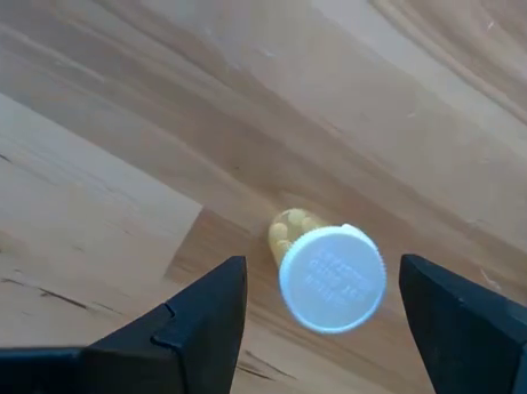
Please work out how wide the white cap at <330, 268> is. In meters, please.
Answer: Roughly 0.027 meters.
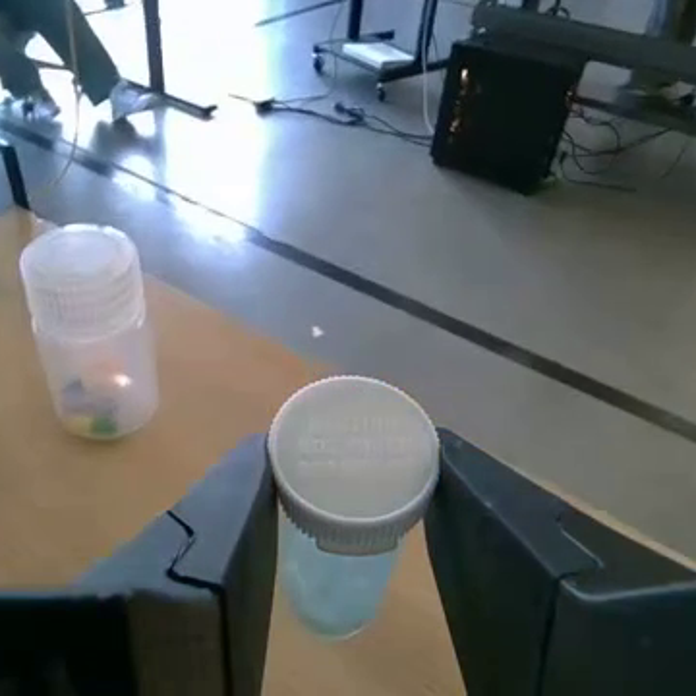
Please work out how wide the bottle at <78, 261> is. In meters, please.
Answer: Roughly 0.031 meters.
